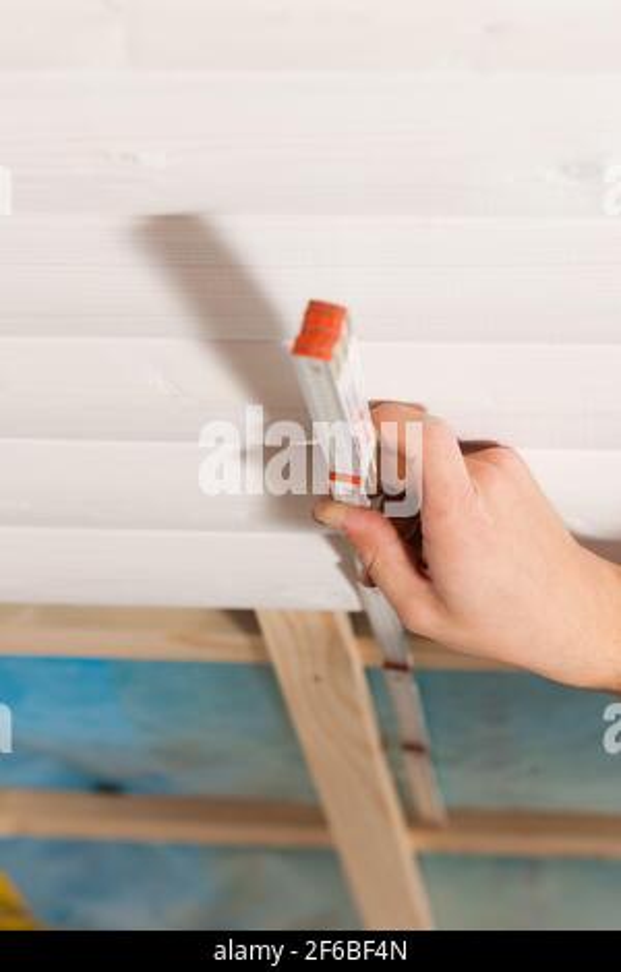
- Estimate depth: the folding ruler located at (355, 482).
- Its depth is about 119 centimeters.
